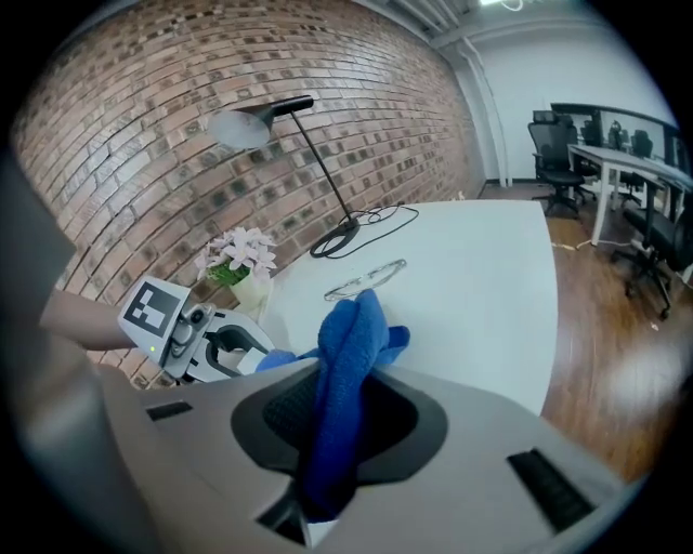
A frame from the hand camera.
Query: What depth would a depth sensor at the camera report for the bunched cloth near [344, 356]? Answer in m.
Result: About 0.085 m.
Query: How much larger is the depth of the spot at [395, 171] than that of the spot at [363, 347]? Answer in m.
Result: The spot at [395, 171] sits 0.678 m further back.
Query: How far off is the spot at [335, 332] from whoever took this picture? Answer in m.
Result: Looks like 0.098 m.
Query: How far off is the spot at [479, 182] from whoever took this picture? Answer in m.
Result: It's about 1.929 m away.
